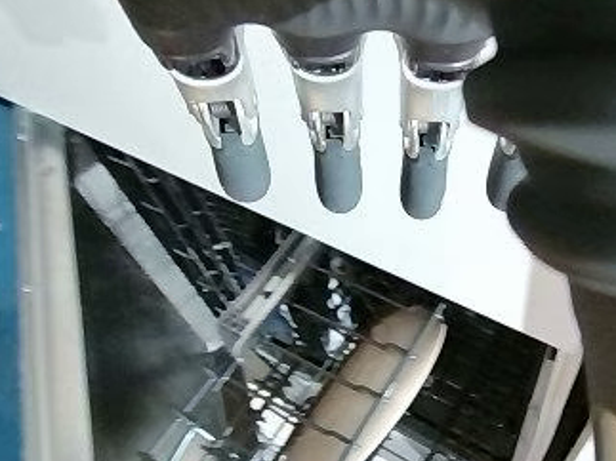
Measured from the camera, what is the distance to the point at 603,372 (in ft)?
0.212

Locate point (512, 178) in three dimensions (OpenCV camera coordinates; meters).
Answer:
(0.047, -0.012, 0.137)

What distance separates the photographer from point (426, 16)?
91mm

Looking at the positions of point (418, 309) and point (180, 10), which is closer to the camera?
point (180, 10)

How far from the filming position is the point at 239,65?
0.442ft

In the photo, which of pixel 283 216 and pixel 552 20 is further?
pixel 283 216

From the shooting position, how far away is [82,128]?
51.4cm

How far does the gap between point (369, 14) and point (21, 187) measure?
0.476m

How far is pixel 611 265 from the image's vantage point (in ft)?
0.176

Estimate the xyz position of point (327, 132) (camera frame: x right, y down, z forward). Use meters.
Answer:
(0.005, -0.025, 0.166)

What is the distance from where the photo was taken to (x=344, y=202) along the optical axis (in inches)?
7.64

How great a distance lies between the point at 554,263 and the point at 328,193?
0.430 ft

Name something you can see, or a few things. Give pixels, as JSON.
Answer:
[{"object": "racked plate", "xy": [372, 387]}]

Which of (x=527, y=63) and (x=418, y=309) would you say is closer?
(x=527, y=63)

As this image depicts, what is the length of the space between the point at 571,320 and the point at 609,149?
10.33 inches

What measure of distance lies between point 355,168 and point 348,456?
24.6cm

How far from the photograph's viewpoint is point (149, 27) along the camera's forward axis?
109 millimetres

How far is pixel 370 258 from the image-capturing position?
0.385 m
